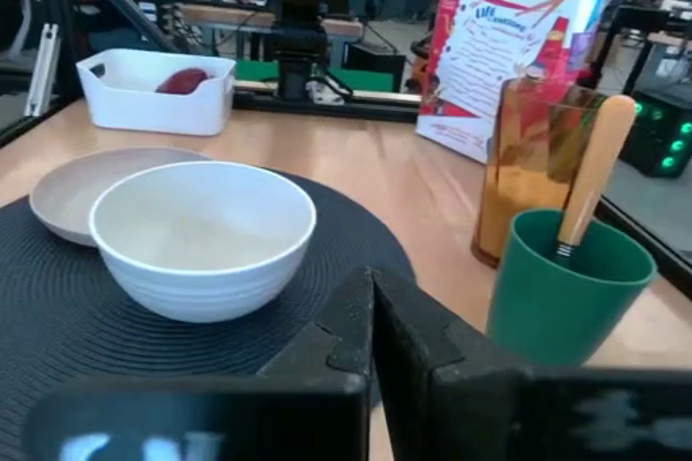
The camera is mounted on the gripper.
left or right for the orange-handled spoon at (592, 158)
Right
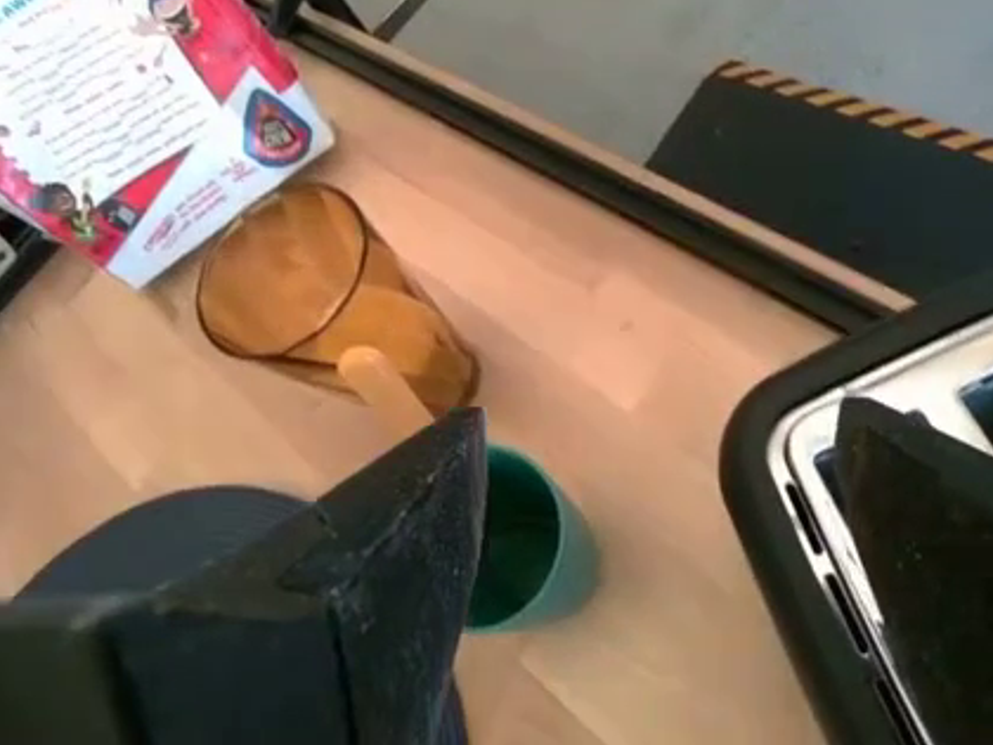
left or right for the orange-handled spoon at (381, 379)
Left
